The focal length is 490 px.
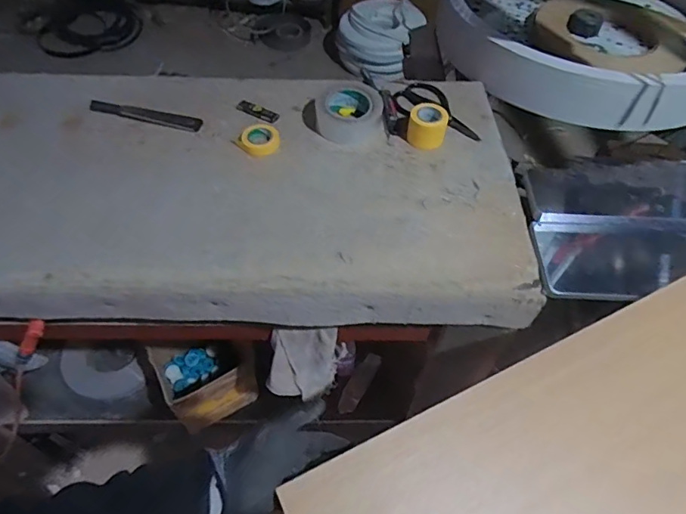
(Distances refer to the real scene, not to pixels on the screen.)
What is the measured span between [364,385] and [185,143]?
707mm

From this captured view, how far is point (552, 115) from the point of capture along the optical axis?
3.170ft

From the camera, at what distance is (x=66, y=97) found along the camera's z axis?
38.52 inches

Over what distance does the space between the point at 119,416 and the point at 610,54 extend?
4.611ft

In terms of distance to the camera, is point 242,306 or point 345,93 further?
point 345,93

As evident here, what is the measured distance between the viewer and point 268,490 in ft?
1.746

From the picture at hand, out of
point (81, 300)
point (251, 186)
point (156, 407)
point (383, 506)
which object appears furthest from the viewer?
point (156, 407)

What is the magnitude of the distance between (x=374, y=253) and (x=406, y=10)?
2.052 m

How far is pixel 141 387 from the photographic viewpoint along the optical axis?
4.063 feet

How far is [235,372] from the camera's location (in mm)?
1070

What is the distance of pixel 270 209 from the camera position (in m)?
0.780

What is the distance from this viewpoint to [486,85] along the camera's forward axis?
975mm

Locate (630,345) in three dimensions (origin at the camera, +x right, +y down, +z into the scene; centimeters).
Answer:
(36.1, 11.1, 61.5)

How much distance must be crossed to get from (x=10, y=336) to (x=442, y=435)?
2.466ft

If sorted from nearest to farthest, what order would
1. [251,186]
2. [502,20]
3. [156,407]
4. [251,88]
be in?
[251,186] < [251,88] < [502,20] < [156,407]

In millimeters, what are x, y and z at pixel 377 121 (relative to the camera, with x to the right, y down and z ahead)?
(62, -241, 869)

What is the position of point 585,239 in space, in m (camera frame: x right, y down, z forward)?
(0.586, -0.041, 1.181)

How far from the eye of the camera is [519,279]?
2.347 feet

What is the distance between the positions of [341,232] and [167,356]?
2.224ft

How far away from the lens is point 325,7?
8.045 ft

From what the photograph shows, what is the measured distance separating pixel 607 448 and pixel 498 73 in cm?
70.8

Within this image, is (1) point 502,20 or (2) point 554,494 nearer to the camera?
(2) point 554,494

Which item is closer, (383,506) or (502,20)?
(383,506)
